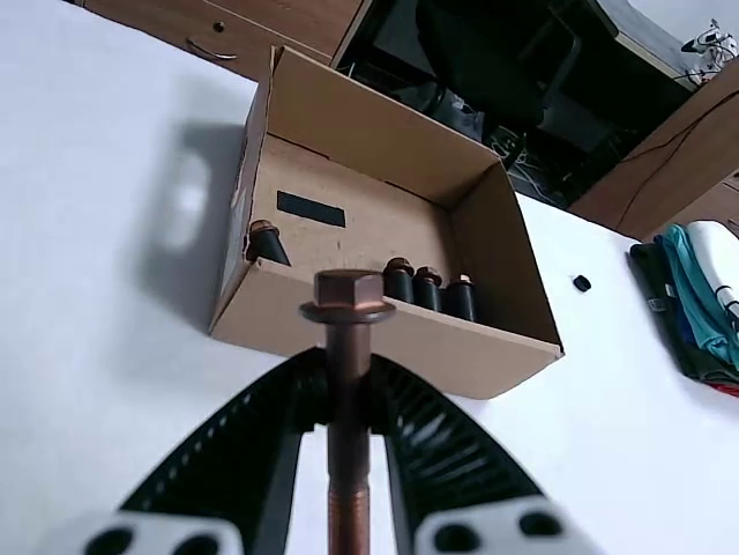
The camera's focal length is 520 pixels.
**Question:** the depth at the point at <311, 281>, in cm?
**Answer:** about 22.7 cm

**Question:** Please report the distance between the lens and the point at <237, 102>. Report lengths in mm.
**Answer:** about 389 mm

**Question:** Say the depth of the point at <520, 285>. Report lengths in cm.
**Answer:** about 34.9 cm

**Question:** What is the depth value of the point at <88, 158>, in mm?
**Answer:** about 291 mm

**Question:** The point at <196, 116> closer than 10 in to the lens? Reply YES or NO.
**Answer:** NO

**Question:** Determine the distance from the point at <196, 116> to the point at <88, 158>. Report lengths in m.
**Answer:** about 0.089 m

